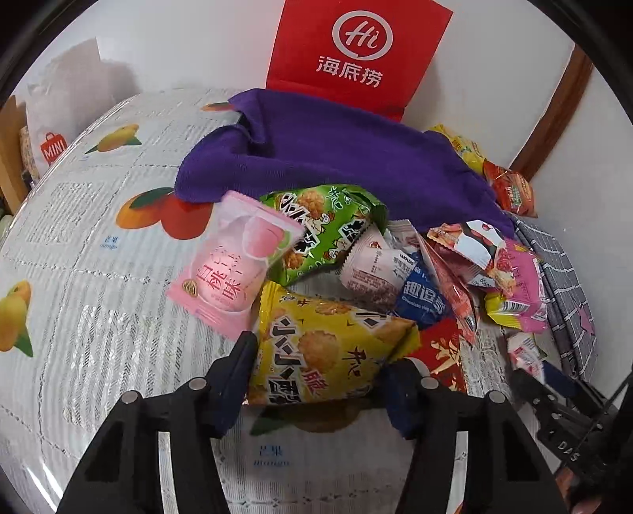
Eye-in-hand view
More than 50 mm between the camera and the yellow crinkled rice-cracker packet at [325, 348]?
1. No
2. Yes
2
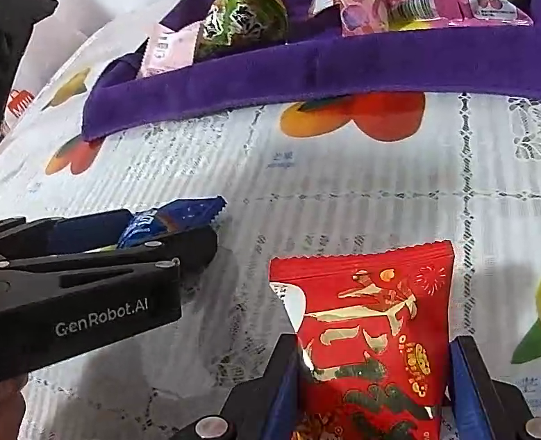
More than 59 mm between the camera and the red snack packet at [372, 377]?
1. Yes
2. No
1
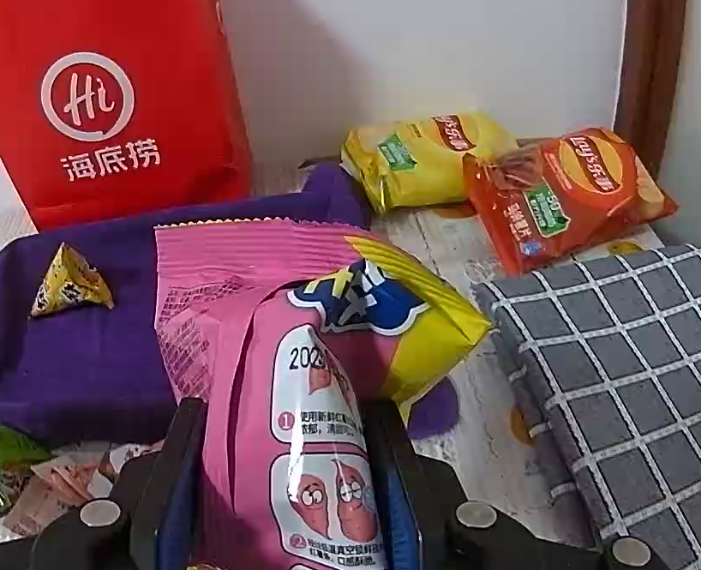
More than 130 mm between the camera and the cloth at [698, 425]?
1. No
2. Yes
2
